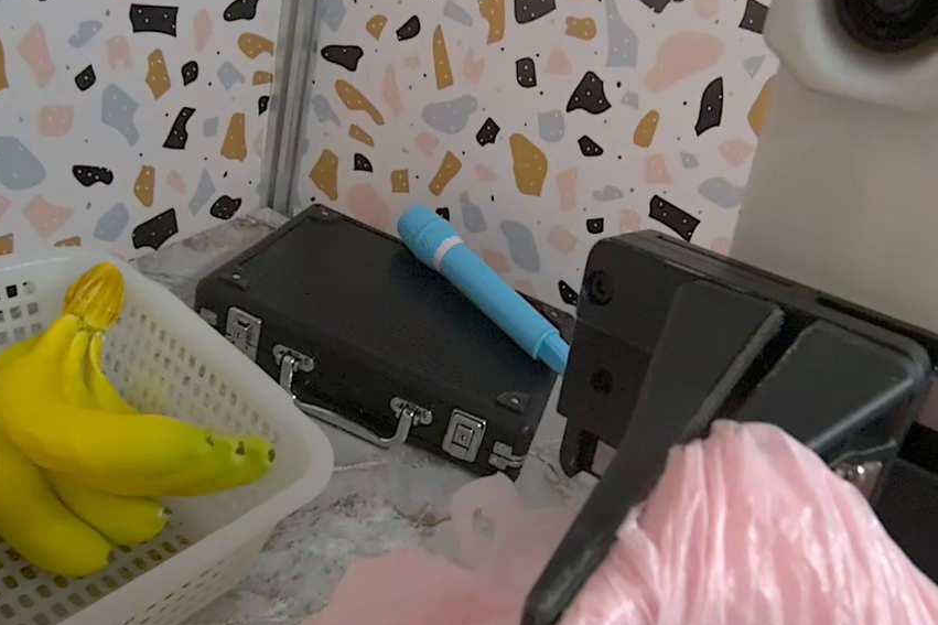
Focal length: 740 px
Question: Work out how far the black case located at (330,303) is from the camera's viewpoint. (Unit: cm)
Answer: 62.0 cm.

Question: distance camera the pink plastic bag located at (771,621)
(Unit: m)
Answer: 0.092 m.

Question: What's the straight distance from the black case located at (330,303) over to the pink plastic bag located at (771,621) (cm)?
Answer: 56.5 cm.

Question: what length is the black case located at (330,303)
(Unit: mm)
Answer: 297 mm.

